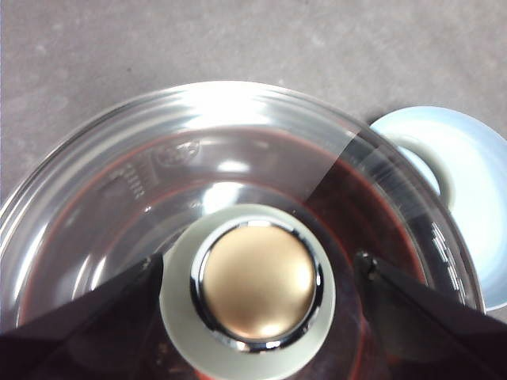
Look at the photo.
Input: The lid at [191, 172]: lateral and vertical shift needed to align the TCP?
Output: Move 4.3 cm to the left and 0.3 cm up.
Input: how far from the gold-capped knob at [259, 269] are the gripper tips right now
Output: Looks like 0.5 cm.
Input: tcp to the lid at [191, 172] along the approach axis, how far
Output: Still 10.2 cm.
